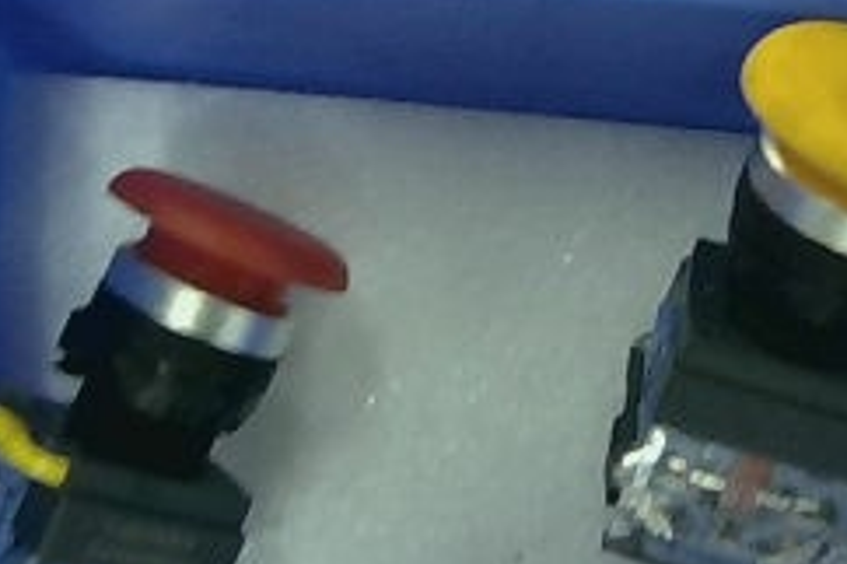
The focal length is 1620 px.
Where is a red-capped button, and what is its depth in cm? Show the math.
Pixel: (225, 246)
Opposite edges: (113, 194), (319, 290)
Span in pixels = sqrt((319 - 113)^2 + (290 - 194)^2) = 227 px
Actual span ≈ 3.3 cm
Depth = focal length * actual span / span in pixels = 1620 * 3.3 / 227 = 23.6 cm
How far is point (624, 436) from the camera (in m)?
0.236
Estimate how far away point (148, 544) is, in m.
0.234
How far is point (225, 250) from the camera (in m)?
0.229
